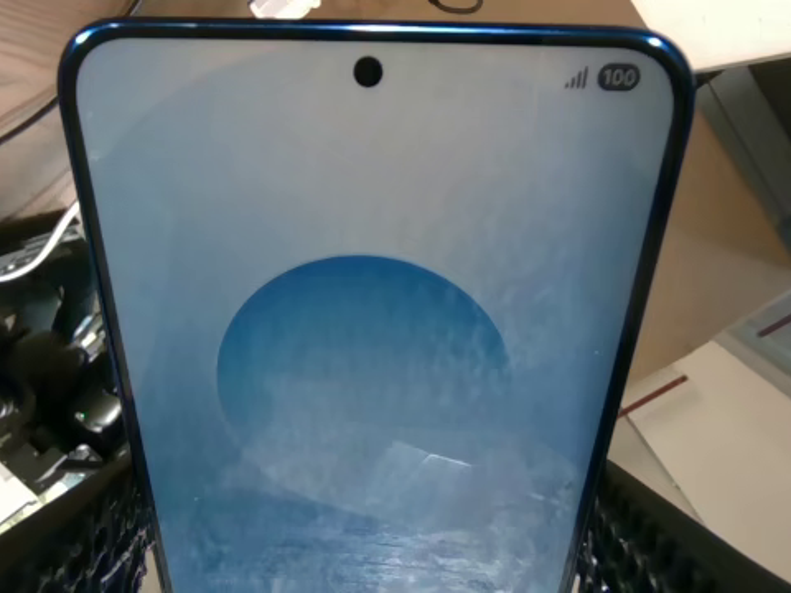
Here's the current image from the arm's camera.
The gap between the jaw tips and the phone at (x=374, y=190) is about 6 centimeters.
